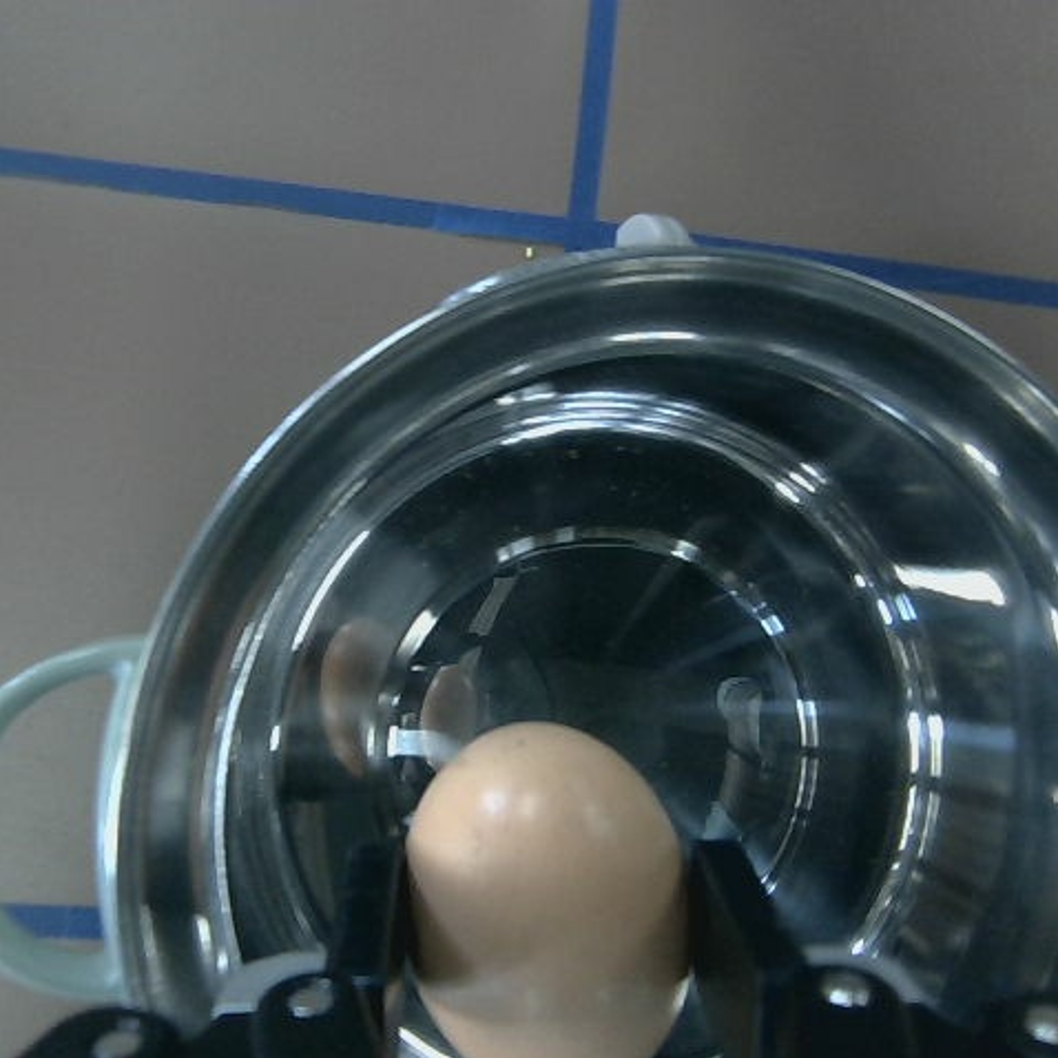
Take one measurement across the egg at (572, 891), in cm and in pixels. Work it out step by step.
Actual size ≈ 3.9 cm
Endpoints: (412, 891), (685, 891)
Size in the image = 685 - 412 = 273 px
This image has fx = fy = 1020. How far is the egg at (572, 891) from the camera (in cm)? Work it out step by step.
Distance = focal length * actual size / size in the image = 1020 * 3.9 / 273 = 14.6 cm
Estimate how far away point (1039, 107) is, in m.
0.378
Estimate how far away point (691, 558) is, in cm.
30.6
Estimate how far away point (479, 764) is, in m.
0.156
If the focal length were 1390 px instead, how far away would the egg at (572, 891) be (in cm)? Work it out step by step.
Distance = focal length * actual size / size in the image = 1390 * 3.9 / 273 = 19.9 cm
